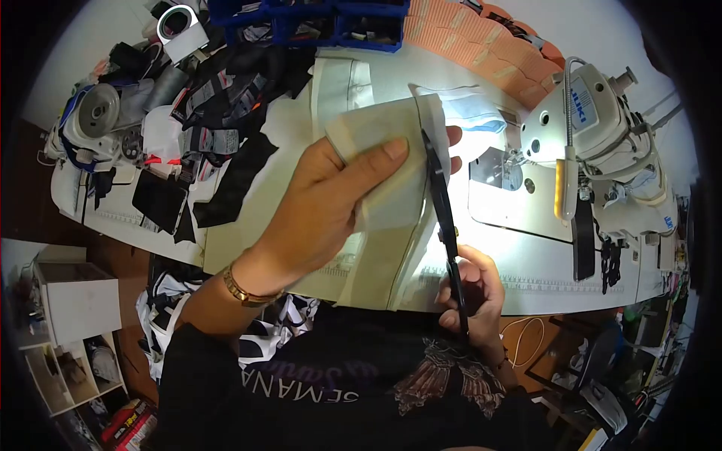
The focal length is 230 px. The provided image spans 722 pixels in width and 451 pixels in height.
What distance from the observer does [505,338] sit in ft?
2.923

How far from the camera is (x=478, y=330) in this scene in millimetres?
187

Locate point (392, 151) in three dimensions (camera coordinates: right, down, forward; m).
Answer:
(0.023, -0.048, 0.125)

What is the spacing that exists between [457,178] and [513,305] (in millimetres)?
202

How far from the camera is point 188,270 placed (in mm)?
484

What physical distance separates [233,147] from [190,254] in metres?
0.171

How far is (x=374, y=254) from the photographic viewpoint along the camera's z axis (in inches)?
9.23

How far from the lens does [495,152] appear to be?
11.01 inches

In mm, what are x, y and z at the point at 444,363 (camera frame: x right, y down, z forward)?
(96, 133, 199)

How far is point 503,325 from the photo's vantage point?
902mm

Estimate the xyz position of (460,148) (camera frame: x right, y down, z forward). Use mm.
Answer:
(149, -120, 275)

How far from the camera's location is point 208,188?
0.286 m

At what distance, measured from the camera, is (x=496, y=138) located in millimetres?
276

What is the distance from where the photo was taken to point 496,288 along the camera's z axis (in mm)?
192

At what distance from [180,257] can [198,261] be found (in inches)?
1.68
